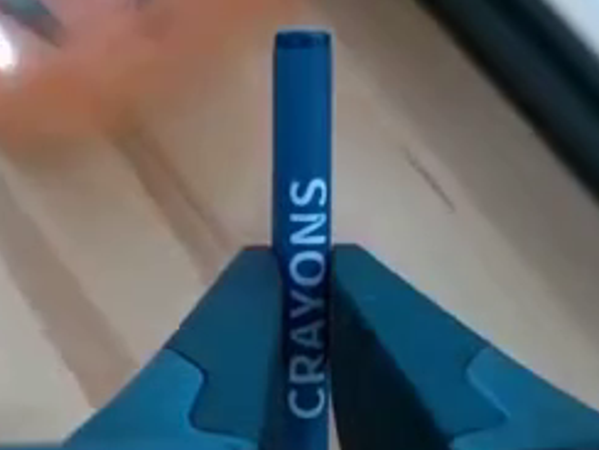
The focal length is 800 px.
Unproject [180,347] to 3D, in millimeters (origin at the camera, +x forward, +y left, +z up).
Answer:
(77, 11, -12)

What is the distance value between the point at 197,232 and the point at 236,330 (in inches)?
5.61

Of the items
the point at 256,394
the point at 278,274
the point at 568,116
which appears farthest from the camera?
the point at 568,116

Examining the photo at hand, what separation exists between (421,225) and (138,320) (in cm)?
8.1

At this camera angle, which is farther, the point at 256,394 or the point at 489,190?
the point at 489,190

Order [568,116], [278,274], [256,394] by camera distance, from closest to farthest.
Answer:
[256,394] → [278,274] → [568,116]

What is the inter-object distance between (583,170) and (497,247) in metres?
0.031

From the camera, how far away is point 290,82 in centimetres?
9.7

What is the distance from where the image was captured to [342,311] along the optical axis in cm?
9.0

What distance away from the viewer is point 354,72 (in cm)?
22.7

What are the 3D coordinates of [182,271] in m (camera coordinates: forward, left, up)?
(0.219, 0.032, -0.012)

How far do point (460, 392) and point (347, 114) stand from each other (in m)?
0.162

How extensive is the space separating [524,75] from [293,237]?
13.8cm

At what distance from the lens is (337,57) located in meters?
0.228

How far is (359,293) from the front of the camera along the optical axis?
0.298ft

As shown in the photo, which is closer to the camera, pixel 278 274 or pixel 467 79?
pixel 278 274

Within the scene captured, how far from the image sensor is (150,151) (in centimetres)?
22.5

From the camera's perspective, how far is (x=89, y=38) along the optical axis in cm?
22.9

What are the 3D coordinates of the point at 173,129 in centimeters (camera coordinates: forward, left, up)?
(22.6, 3.7, 2.8)

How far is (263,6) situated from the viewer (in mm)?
230

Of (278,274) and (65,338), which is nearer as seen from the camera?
(278,274)

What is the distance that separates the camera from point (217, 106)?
0.742 ft
